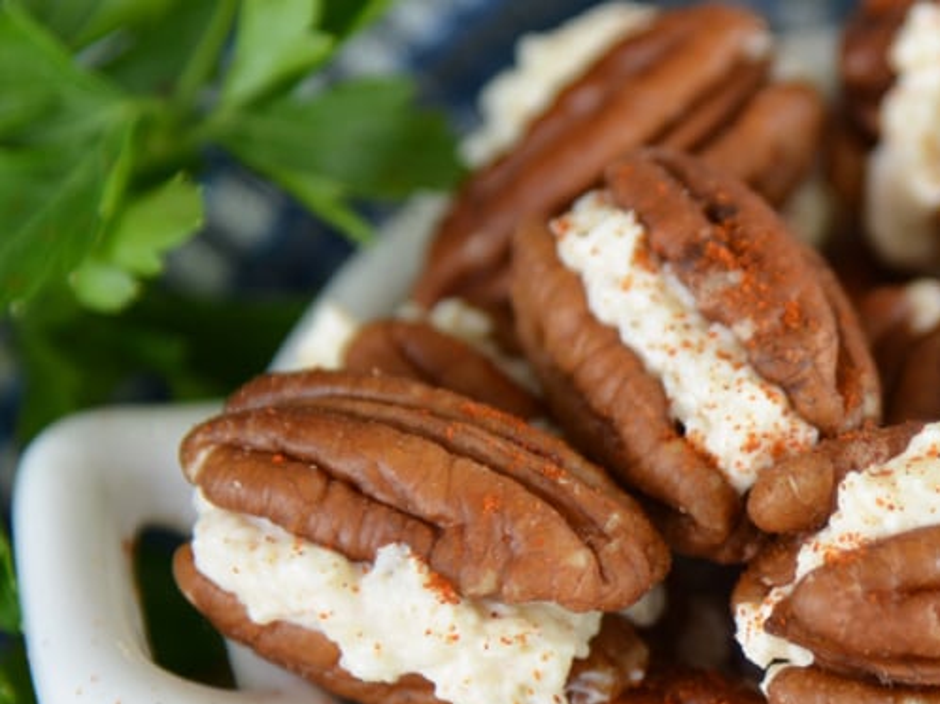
(1) In the real world, how long is the brown nut at <429, 512>?
(A) 32 mm
(B) 48 mm
Solution: A
(2) Tell me the distance between the camera and the brown nut at <429, 512>.
(A) 177 mm
(B) 304 mm
Solution: A
(3) For the log: distance between the brown nut at <429, 512> and the bowl handle at <117, 659>?
Solution: 25 mm.
